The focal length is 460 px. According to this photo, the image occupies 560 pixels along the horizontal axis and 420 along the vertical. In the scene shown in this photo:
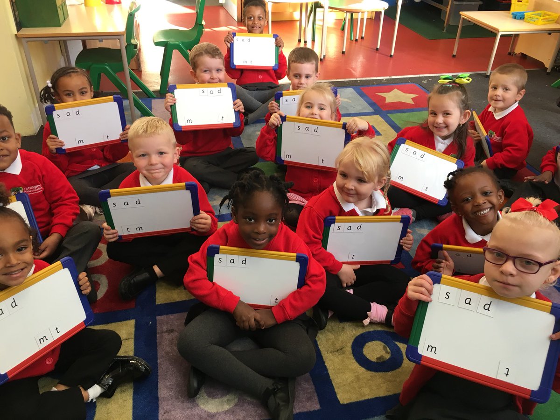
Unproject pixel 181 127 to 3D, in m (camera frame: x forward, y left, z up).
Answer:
(2.78, 0.60, 0.50)

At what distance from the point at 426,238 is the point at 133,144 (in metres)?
1.38

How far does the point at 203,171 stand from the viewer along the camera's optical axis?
2895 mm

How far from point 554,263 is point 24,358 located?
1.59 m

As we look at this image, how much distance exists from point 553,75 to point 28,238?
5376 millimetres

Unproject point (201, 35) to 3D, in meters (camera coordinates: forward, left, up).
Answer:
(4.56, 0.78, 1.74)

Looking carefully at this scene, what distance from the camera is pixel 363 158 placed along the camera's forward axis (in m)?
1.87

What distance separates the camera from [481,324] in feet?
4.46

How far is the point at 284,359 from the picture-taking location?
5.39 feet

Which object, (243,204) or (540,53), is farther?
(540,53)

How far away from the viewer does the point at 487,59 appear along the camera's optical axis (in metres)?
5.50

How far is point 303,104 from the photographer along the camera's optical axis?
2.62m

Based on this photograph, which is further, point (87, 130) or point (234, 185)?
point (87, 130)

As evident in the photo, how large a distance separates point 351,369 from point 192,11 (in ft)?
22.5

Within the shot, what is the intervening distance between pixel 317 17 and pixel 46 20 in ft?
14.7

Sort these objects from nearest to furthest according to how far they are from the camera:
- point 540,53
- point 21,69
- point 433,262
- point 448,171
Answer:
1. point 433,262
2. point 448,171
3. point 21,69
4. point 540,53

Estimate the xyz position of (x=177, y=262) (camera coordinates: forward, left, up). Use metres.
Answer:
(2.15, 0.48, -0.24)

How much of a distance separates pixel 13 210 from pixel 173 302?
0.82m

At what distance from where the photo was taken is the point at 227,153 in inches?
120

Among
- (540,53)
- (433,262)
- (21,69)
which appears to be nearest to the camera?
(433,262)

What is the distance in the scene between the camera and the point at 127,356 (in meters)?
1.73

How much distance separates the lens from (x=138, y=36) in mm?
5688

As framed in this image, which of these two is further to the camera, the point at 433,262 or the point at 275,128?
the point at 275,128
